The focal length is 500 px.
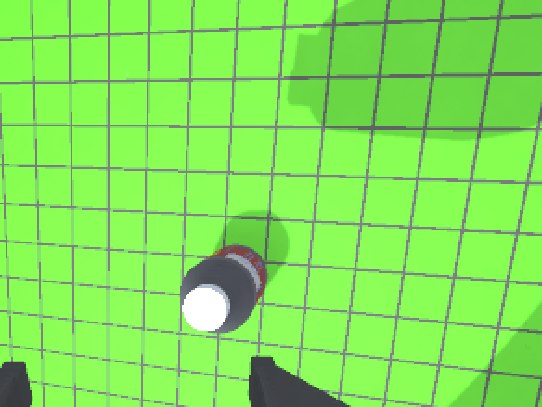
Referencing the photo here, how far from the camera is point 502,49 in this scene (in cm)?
42.9

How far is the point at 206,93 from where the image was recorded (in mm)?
449

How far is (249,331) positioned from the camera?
453 mm

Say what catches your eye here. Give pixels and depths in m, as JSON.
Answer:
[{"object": "bottle", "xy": [223, 288], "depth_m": 0.341}]

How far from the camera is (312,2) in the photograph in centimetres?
44.0

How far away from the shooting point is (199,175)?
1.484 ft

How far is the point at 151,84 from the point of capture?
453mm
